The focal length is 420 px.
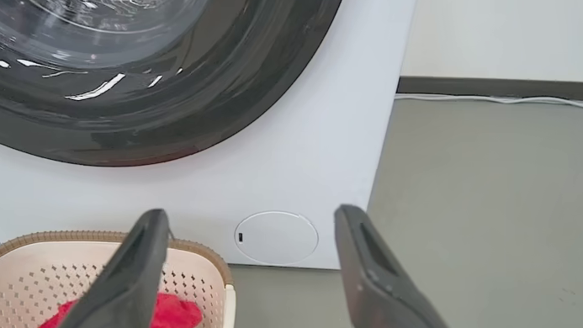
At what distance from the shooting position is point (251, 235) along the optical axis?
1.925ft

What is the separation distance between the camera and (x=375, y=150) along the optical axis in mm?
485

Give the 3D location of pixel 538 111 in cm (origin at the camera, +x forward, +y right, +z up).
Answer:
(87.8, 48.6, 10.2)

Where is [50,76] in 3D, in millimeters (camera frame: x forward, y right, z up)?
(412, -249, 91)

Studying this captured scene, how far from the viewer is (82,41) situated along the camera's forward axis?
0.407m

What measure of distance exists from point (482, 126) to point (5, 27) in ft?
2.589

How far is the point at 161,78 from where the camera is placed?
1.351 feet

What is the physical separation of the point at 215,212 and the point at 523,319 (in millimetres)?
428

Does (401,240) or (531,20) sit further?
(531,20)

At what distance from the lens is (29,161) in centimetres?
50.2

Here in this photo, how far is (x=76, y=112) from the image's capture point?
426 millimetres

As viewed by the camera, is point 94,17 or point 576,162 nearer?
point 94,17

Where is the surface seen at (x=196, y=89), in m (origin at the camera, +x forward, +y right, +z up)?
(0.416, -0.096, 0.075)

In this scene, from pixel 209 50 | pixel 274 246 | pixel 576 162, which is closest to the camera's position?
pixel 209 50

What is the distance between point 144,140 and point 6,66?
0.159 m

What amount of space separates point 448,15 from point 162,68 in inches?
24.89

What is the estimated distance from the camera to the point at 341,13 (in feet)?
1.266

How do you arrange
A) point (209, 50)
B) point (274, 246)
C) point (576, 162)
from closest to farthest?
point (209, 50), point (274, 246), point (576, 162)

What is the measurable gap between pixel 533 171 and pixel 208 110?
602 mm

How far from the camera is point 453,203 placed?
70.3 cm

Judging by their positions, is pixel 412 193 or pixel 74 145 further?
pixel 412 193

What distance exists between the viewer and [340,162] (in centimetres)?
49.8

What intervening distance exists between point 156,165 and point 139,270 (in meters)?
0.440
